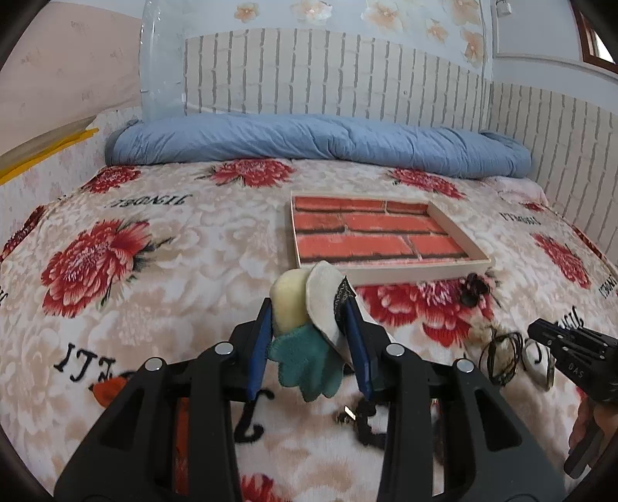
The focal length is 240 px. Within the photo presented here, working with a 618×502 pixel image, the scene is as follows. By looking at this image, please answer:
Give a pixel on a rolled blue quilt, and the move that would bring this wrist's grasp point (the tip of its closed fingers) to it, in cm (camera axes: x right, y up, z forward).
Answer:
(317, 140), offset (3.0, 40.4, 65.3)

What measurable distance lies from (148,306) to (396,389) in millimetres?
294

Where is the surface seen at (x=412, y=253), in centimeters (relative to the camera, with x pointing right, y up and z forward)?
(17.9, -1.3, 38.4)

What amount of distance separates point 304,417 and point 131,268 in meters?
0.314

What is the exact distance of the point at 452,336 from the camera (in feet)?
0.793

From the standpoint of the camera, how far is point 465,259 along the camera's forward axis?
1.239 ft

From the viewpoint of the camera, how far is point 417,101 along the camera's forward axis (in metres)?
1.070

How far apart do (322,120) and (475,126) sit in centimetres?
111.2

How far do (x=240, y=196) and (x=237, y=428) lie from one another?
464 millimetres

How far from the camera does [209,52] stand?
84.2cm

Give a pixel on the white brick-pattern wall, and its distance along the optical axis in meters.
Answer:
[328, 73], 0.983 meters

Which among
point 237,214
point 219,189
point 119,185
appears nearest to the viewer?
point 237,214

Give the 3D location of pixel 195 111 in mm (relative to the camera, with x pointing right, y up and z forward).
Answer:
(-606, 715, 1024)

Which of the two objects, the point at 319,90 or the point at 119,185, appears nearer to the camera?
the point at 119,185

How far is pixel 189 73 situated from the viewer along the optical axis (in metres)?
0.892

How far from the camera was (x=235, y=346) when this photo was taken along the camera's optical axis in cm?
7.4

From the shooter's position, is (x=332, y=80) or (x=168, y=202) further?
(x=332, y=80)

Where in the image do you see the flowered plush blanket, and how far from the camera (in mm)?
(174, 270), 302 mm

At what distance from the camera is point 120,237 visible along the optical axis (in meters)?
0.349

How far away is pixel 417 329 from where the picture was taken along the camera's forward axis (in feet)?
0.836
